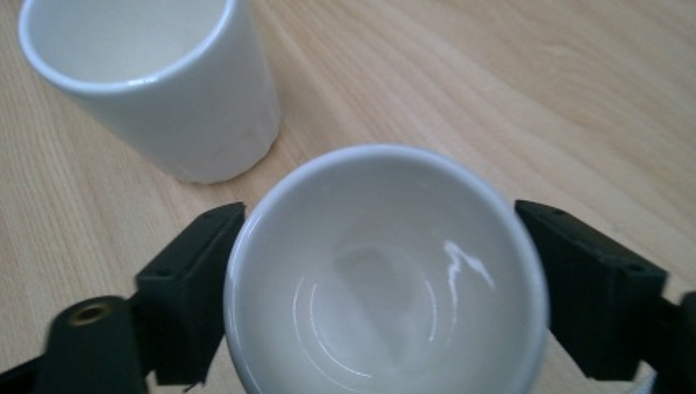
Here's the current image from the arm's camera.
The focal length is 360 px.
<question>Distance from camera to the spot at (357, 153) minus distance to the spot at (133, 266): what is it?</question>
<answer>about -6.3cm</answer>
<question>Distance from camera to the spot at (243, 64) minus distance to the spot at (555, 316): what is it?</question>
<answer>about 3.3cm</answer>
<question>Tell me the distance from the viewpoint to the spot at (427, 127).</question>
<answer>about 16.0cm</answer>
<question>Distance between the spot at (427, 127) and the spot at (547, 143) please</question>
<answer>about 5.3cm</answer>
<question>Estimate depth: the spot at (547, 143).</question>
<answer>about 15.6cm</answer>
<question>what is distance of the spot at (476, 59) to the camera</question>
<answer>about 17.3cm</answer>
